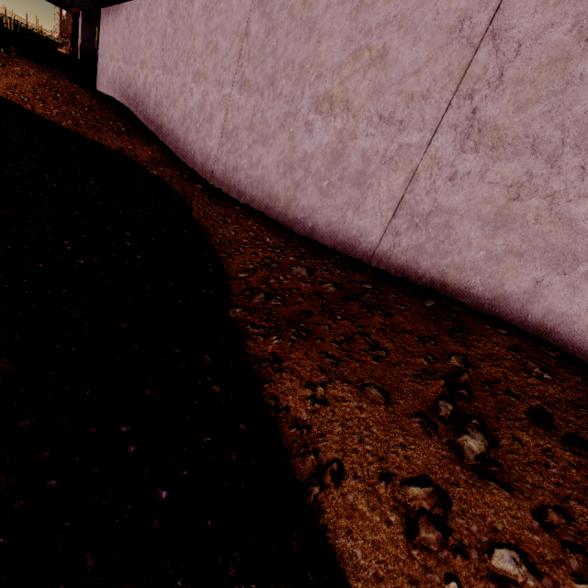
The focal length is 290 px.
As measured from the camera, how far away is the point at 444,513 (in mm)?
1204

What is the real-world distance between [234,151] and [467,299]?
4448 millimetres

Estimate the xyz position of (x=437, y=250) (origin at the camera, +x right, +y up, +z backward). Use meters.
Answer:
(1.35, 0.41, -2.75)

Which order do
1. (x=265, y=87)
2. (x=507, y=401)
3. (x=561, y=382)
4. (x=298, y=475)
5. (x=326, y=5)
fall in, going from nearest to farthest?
(x=298, y=475), (x=507, y=401), (x=561, y=382), (x=326, y=5), (x=265, y=87)

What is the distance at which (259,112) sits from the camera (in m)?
4.62

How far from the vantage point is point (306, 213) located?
3961 mm

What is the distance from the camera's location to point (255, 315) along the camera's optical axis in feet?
7.75

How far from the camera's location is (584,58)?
2.02 metres

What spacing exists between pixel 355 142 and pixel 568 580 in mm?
3608

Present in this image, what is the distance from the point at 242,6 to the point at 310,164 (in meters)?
3.38

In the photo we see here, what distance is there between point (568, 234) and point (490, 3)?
6.57 ft

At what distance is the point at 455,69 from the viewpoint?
260cm

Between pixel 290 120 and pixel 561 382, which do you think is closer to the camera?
pixel 561 382

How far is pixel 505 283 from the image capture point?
238cm

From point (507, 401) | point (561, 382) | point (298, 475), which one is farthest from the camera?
point (561, 382)

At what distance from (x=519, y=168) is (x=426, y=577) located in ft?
8.78

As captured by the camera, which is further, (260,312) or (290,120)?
(290,120)

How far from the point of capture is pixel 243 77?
4914 mm

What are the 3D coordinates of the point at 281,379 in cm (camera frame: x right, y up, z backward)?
(-8, -53, -181)

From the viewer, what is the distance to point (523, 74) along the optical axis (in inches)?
88.9

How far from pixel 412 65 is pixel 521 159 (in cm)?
146

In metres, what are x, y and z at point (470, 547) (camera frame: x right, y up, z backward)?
(0.67, -0.96, -1.12)

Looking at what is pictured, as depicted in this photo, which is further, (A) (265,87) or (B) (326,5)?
(A) (265,87)
